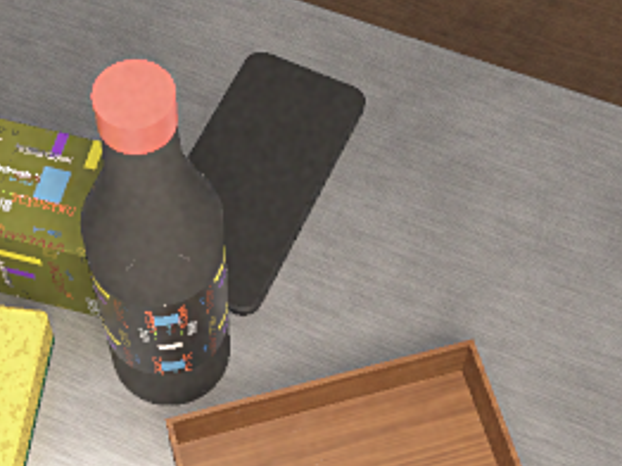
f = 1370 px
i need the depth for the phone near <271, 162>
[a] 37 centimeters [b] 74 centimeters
[b]
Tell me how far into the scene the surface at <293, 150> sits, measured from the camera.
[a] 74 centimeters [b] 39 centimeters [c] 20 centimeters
[a]
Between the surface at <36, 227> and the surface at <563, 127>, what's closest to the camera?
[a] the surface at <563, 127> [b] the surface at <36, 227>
[b]
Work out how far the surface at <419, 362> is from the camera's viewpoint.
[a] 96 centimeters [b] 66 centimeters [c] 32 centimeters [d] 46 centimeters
[b]
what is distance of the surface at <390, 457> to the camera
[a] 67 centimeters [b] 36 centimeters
[a]
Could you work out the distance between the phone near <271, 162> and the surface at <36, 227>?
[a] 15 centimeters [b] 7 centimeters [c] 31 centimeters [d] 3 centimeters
[a]
